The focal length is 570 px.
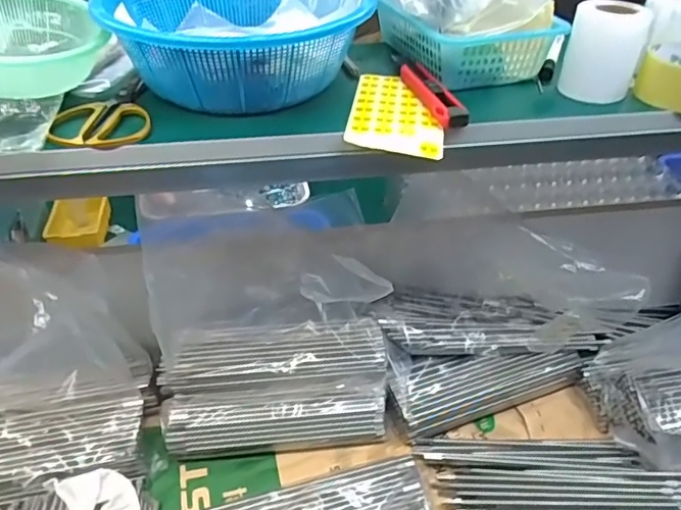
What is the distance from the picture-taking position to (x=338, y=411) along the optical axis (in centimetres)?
75.7

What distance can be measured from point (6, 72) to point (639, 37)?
0.619 meters

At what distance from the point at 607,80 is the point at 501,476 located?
49.0 centimetres

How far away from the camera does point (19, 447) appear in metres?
0.688

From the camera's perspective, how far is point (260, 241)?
705 mm

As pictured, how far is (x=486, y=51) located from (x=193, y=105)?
0.308 meters

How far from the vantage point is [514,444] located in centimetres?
75.3

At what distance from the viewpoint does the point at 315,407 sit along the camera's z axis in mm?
759

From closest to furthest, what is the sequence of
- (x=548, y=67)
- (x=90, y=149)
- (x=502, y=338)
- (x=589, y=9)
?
(x=90, y=149) < (x=589, y=9) < (x=548, y=67) < (x=502, y=338)

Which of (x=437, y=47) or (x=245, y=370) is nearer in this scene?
(x=437, y=47)

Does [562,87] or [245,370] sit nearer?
[562,87]

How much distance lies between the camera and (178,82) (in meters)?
0.535

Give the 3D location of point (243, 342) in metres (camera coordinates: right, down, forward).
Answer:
(-0.128, 0.116, 0.751)

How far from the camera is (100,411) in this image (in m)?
0.717

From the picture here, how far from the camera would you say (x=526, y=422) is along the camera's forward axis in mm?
800

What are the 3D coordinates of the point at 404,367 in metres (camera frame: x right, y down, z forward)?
(0.088, 0.154, 0.773)

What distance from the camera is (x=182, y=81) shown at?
53.3cm

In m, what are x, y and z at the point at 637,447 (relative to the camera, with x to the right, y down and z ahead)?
(0.384, 0.249, 0.734)

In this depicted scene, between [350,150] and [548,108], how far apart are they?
259mm

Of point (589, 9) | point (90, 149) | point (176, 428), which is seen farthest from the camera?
point (176, 428)

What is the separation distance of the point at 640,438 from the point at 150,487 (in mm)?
633

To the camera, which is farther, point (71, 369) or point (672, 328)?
point (672, 328)

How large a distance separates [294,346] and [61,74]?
41.6 centimetres
